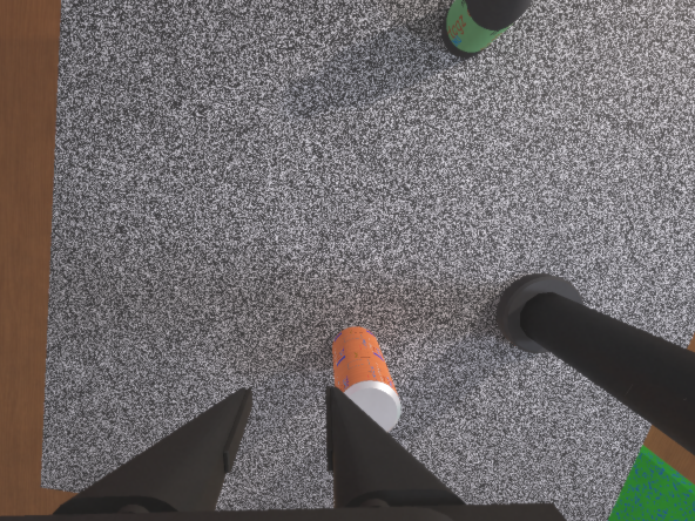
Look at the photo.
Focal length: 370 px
### State the lateral offset of the can at 365,376 with respect to the gripper tips. (Unit: meters)
0.045 right

### Across and up/down, how far is the spot at 392,431 from where the TCP is pointing (meters)?
0.097 right / 0.229 down

### Determine the left-right offset of the bottle at 478,24 from the fingertips. (Unit: meters)
0.138 right

### L/R offset to the spot at 528,377 from the tips (meters)?
0.259 right

### Lateral offset direction of the spot at 171,17 relative to the TCP: left or right?
left

### Tool tip moves 0.3 metres along its heading. Still short of the can at 365,376 afterwards? (yes/no)
no

